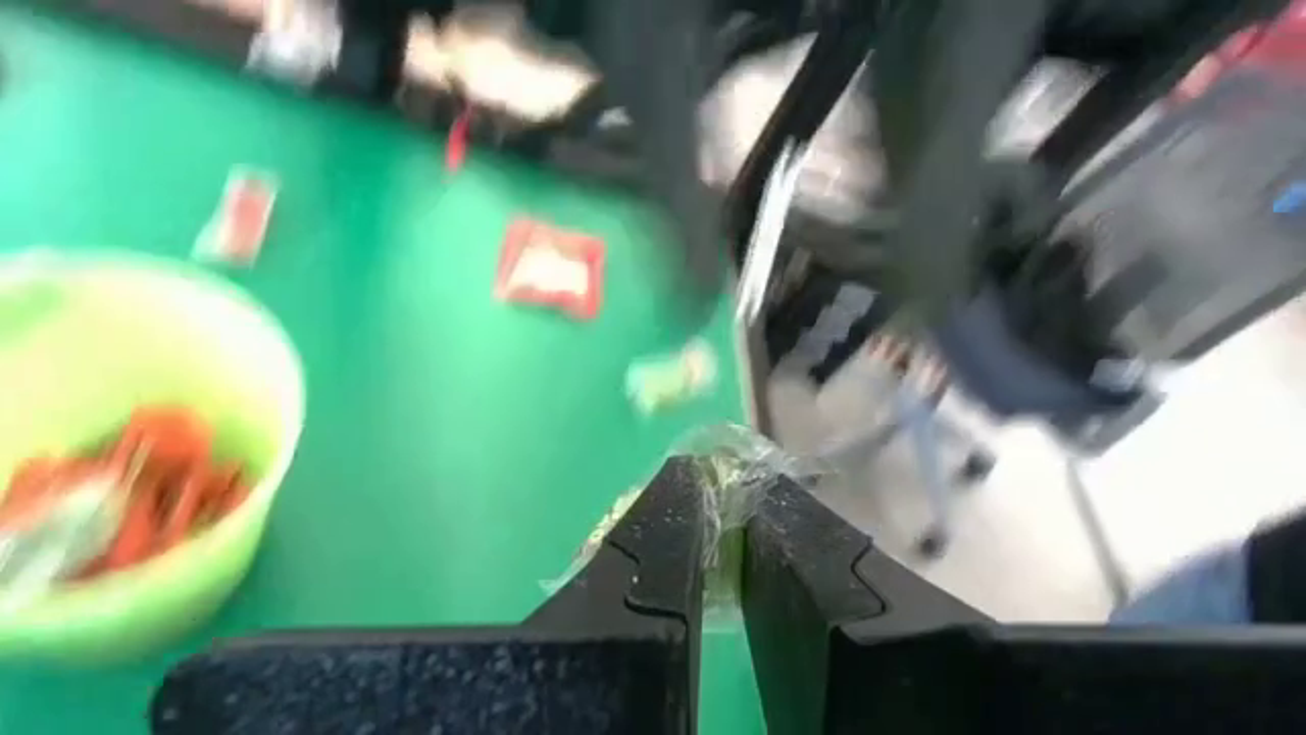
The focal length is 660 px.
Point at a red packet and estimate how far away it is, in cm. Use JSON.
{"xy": [551, 264], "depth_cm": 54.7}
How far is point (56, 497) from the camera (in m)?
0.252
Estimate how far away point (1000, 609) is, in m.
1.653
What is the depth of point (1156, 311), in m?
1.420
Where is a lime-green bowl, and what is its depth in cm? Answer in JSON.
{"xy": [133, 333], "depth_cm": 29.4}
